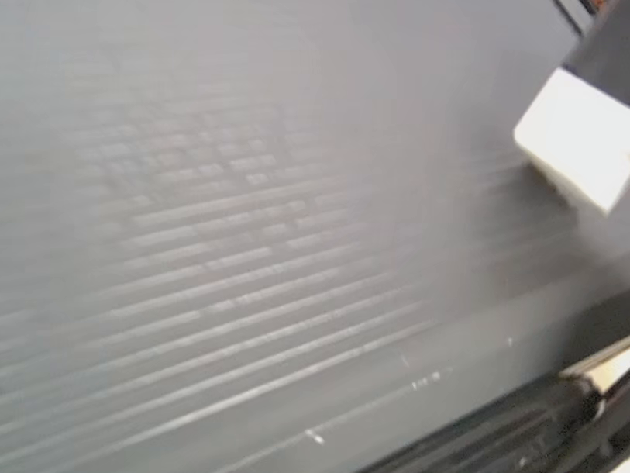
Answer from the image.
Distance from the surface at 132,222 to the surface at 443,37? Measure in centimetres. 12.4 centimetres
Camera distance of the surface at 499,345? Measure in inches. 4.9 inches
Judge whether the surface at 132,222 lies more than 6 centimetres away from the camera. Yes
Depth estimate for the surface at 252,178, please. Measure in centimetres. 13.2 centimetres
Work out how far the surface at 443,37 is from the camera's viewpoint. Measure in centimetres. 18.4 centimetres
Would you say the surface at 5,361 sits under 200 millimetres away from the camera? Yes
